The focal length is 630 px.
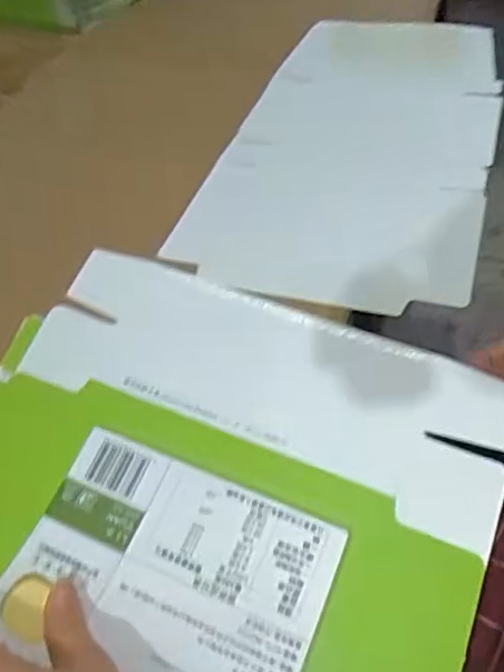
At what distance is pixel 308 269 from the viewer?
79.2 centimetres

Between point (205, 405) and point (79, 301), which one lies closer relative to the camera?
point (205, 405)

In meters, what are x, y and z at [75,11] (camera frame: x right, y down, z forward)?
(-0.304, -0.558, 1.057)

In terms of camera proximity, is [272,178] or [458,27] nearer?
[272,178]

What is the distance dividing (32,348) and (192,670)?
0.695 feet

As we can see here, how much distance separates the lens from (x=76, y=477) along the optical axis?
0.360 m

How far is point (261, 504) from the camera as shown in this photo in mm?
341

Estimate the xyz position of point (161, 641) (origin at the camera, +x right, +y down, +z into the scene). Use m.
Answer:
(-0.044, 0.148, 0.309)

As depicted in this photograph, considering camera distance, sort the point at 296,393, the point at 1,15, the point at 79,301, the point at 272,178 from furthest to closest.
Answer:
the point at 1,15 > the point at 272,178 > the point at 79,301 > the point at 296,393

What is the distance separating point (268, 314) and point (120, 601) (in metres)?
0.184

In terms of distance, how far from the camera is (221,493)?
347 millimetres

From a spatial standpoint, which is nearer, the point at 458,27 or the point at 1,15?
the point at 458,27

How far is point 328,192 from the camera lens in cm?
78.4

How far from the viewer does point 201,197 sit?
69.6cm

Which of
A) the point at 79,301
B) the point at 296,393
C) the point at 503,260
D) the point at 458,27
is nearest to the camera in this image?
the point at 296,393

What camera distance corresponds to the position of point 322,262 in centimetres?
79.6

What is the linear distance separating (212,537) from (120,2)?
1.098 meters

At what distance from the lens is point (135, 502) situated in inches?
13.77

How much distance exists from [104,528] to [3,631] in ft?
0.217

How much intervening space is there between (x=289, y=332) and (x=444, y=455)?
0.379 feet

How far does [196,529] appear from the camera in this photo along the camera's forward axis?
34.0cm

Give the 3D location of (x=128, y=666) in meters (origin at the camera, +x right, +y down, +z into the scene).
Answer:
(-0.058, 0.157, 0.301)

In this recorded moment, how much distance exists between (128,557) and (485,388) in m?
0.218
